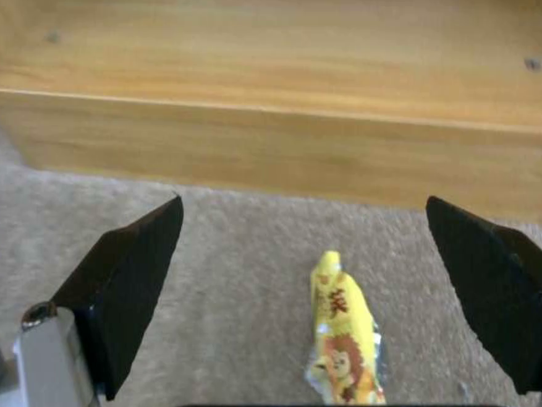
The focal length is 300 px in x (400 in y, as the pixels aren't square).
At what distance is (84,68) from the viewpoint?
1.133 feet

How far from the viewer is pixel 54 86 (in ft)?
1.11

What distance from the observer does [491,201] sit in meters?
0.32

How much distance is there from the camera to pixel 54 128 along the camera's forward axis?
0.38 m

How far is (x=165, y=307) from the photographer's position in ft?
1.15

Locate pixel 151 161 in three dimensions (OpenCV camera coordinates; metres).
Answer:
(-0.156, -0.041, 0.397)

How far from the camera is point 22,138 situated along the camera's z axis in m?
0.40

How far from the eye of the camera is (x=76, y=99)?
0.34 m

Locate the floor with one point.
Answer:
[232, 295]

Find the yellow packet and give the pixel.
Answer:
(346,339)

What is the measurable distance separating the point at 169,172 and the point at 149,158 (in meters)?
0.03

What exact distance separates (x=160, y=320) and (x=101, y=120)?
0.19 metres

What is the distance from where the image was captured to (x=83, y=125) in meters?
0.37

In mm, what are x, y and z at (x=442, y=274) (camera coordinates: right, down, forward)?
(203, 64, 347)
